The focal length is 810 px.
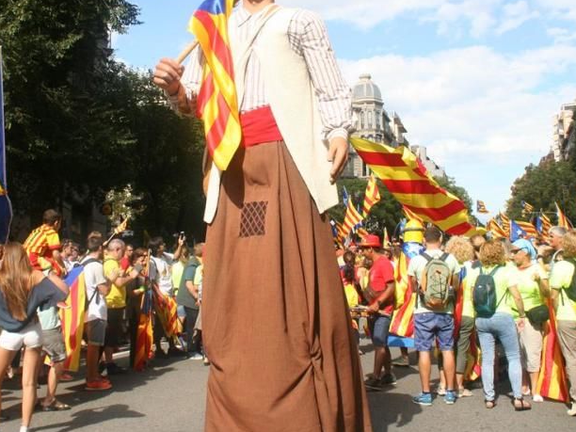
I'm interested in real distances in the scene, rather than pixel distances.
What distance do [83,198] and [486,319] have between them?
1981cm

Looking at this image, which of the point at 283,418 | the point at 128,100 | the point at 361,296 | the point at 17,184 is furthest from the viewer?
the point at 128,100

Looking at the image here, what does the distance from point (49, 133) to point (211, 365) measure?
53.5 feet

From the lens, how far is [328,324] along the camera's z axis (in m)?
4.96

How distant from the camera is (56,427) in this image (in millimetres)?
7384

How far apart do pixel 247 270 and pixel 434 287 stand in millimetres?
4106

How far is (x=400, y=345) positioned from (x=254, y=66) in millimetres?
5273

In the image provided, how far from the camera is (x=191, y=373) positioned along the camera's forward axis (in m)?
11.2

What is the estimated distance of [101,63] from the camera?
991 inches

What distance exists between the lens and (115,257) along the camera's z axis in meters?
10.8

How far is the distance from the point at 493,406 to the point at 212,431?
451cm

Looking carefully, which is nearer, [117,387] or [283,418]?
[283,418]

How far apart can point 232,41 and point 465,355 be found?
18.0ft

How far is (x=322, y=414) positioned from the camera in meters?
4.77

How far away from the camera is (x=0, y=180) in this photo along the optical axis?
8.58m

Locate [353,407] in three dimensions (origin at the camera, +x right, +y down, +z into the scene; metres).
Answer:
(0.40, 1.17, 5.02)

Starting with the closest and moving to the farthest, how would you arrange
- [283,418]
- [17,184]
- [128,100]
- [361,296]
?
1. [283,418]
2. [361,296]
3. [17,184]
4. [128,100]

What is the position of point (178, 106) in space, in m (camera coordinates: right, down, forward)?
(-0.74, -0.74, 5.40)

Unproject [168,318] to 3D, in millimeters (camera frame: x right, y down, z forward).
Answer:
(-1969, 1679, 13285)

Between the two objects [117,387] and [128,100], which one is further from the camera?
[128,100]

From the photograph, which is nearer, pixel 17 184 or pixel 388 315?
pixel 388 315

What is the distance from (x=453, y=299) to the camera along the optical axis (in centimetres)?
900

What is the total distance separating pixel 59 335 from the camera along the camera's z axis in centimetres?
832
